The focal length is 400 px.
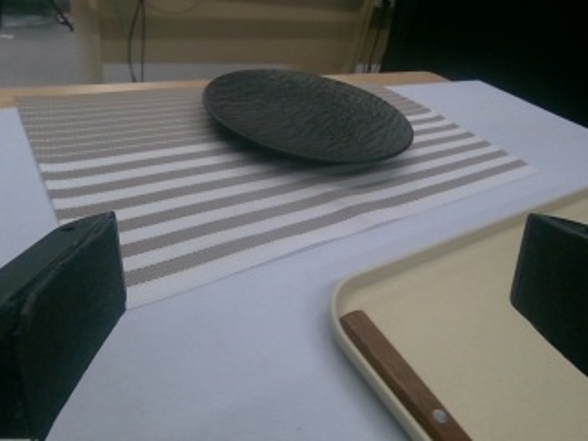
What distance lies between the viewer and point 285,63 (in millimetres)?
1850

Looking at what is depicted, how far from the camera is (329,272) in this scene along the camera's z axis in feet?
0.816

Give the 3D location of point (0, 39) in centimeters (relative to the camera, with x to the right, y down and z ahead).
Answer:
(-177.4, -109.6, 231.7)

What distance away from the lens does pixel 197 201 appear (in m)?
0.280

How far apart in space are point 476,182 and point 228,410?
32.5 centimetres

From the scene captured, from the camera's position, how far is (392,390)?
0.184 m

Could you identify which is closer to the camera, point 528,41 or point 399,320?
point 399,320

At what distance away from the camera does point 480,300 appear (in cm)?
25.5

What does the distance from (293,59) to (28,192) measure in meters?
1.771

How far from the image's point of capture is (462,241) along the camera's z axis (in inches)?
11.47

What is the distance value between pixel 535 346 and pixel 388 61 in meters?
1.575

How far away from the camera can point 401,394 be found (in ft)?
0.593

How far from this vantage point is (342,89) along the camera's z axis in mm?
468

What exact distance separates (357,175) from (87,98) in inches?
10.68

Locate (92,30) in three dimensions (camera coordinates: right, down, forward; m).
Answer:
(-0.704, -0.665, 1.355)

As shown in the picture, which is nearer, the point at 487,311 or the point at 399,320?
the point at 399,320

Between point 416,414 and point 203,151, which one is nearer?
point 416,414

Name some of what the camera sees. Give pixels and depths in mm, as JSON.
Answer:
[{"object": "plate", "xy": [309, 114], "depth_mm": 420}, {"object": "brown wooden handle", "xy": [395, 375], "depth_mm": 185}]
